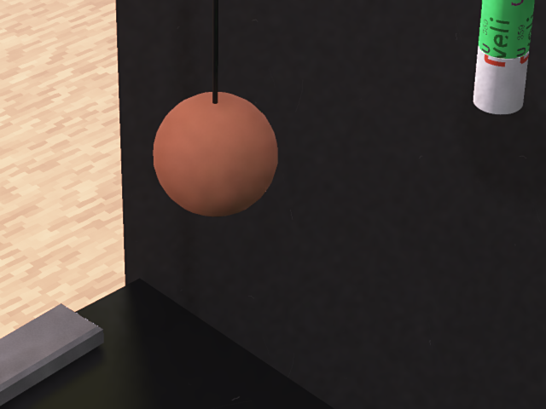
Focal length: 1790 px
the spot at (268, 285) observed depth: 827 mm
foreground pick, the spot at (264, 220) vs the ball @ (215, 154): the ball @ (215, 154)
depth offset the spot at (179, 223) relative to the spot at (461, 32): 191 mm
